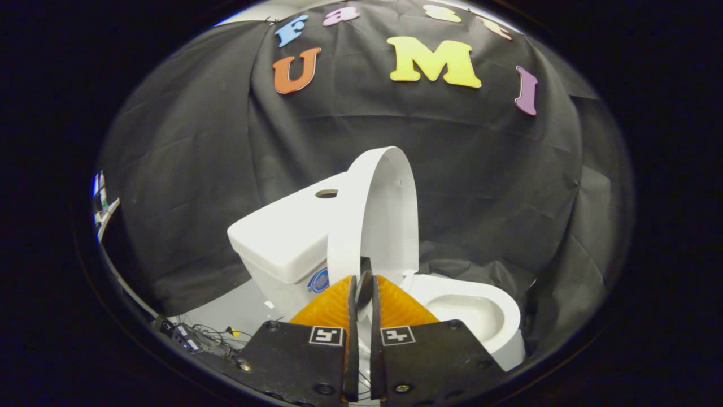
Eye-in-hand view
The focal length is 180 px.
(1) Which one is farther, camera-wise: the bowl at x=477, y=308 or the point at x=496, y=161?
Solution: the point at x=496, y=161
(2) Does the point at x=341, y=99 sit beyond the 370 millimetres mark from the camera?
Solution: yes
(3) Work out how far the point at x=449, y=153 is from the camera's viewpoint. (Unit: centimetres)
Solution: ~73.5 centimetres
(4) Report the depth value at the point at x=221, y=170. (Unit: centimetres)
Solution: ~75.3 centimetres
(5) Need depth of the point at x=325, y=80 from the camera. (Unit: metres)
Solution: ~0.709 metres
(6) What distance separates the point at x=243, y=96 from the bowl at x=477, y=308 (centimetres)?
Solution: ~157.4 centimetres
